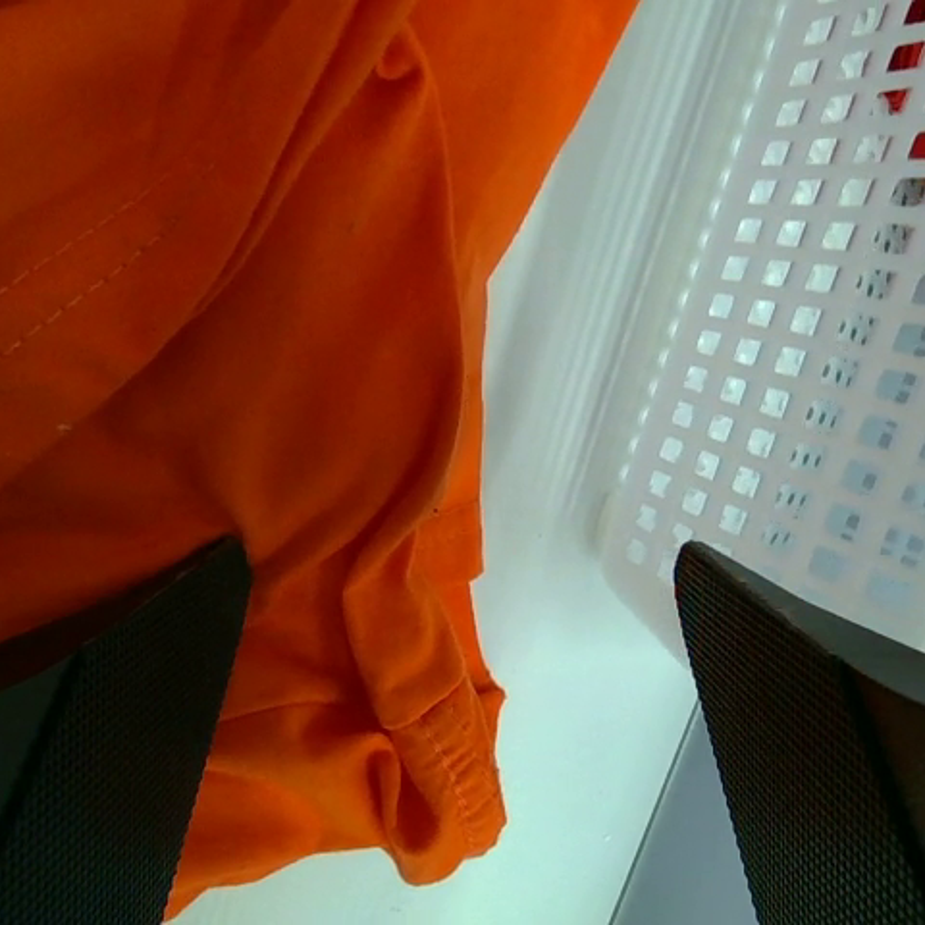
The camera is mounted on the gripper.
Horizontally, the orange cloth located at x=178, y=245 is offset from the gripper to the left.
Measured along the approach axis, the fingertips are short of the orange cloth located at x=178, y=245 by 0.7in.
